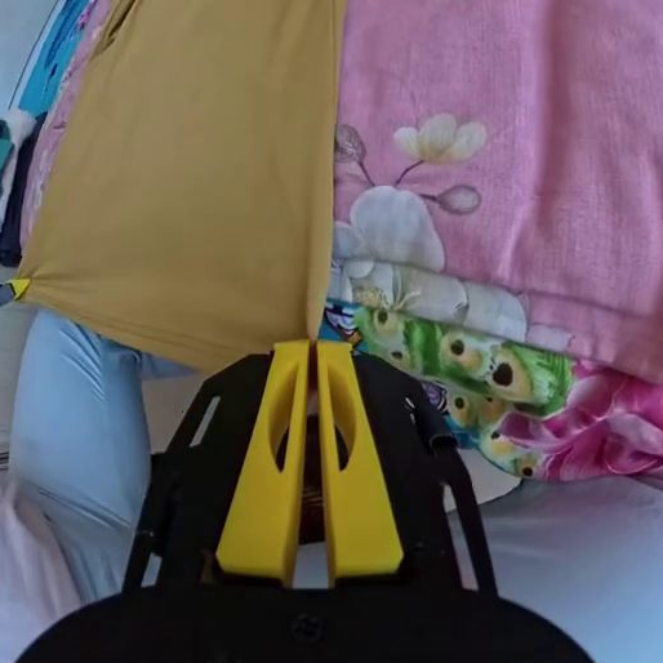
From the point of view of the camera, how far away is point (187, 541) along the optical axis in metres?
0.058

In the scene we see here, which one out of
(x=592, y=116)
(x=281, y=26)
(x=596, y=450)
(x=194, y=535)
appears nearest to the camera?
(x=194, y=535)

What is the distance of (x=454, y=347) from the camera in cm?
19.6

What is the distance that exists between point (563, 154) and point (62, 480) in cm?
57.9

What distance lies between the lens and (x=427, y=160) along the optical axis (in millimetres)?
177

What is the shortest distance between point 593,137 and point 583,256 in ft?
0.191

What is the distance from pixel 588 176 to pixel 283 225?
176 millimetres

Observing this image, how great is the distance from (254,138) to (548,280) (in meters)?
0.214

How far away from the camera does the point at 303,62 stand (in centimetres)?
22.0

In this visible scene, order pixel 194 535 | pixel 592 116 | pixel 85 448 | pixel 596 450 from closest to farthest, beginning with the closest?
pixel 194 535 < pixel 592 116 < pixel 596 450 < pixel 85 448

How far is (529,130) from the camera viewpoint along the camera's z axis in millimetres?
150

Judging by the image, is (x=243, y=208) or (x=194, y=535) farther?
(x=243, y=208)

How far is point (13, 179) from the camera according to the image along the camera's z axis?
25.13 inches

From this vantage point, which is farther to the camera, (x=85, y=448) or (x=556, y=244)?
(x=85, y=448)

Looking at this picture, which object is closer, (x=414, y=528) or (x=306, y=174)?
(x=414, y=528)

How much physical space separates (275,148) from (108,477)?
43.5cm

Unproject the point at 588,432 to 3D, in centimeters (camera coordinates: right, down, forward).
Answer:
(14.9, 5.6, 17.4)

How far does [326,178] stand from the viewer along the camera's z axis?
202 millimetres

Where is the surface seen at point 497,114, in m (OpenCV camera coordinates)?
(0.086, -0.111, 0.157)

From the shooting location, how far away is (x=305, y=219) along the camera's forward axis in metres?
0.217

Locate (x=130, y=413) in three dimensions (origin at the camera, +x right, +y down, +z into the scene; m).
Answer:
(-0.307, 0.125, 0.493)

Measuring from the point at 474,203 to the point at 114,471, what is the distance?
0.497 m

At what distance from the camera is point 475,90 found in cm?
16.2
